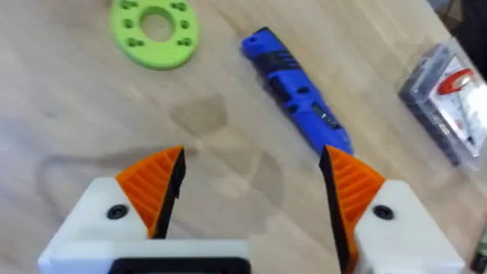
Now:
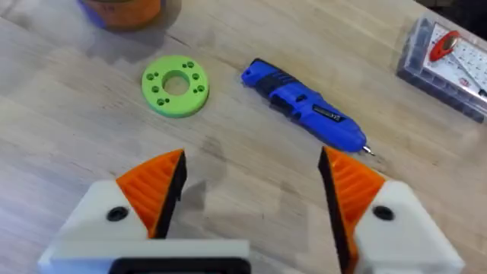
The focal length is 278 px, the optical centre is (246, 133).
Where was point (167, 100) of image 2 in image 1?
[141, 43]
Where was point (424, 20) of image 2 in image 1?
[446, 48]
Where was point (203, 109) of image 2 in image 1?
[184, 68]
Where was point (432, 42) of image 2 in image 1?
[445, 73]
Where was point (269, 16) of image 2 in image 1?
out of view
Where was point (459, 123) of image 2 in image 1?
[436, 162]
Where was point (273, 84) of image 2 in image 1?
[276, 64]
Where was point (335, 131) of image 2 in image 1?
[325, 137]
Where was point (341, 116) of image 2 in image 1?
[336, 124]
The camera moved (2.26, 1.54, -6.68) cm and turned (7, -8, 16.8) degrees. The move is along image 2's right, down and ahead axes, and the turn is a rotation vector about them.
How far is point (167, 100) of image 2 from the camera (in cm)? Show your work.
Same point in image 1: (141, 43)
Lens distortion: small
Without the rotation = (141, 43) rotated by (-7, 8, -16.8) degrees = (170, 108)
Disparity in y = 108 - 100 = 8 px, too small to triangulate
Depth by eye: about 38.0 cm
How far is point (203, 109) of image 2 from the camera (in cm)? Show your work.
Same point in image 1: (184, 68)
Lens distortion: small
Without the rotation = (184, 68) rotated by (-7, 8, -16.8) degrees = (213, 118)
Disparity in x = 213 - 203 = 10 px
Pixels from centre = 213 - 246 = -33 px
Depth = (focal length * move right - pixels from centre * move ahead) / disparity = (278 * 2.26 - (-33) * (-6.68)) / 10 = (628.28 - 220.44) / 10 = 407.84 / 10 = 40.8 cm
